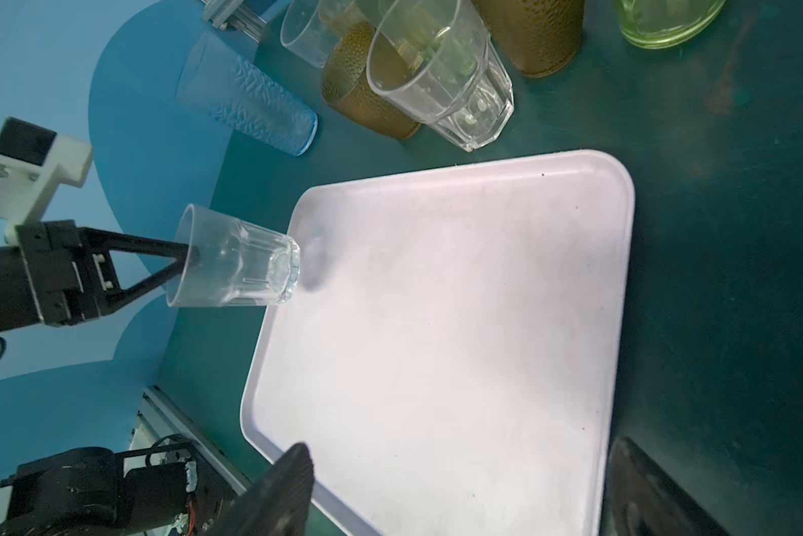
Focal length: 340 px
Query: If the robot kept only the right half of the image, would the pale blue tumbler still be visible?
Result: No.
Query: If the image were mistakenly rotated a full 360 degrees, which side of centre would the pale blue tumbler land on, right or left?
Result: Left.
